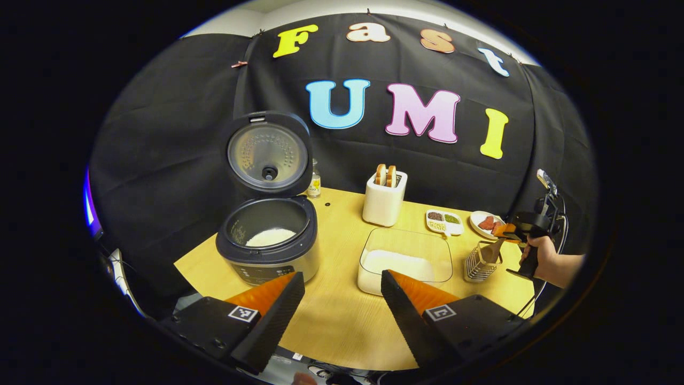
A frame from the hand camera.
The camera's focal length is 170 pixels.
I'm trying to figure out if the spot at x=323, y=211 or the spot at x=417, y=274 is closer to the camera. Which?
spot at x=417, y=274

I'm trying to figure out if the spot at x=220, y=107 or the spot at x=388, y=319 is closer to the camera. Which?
spot at x=388, y=319

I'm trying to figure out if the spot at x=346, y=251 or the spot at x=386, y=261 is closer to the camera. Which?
spot at x=386, y=261

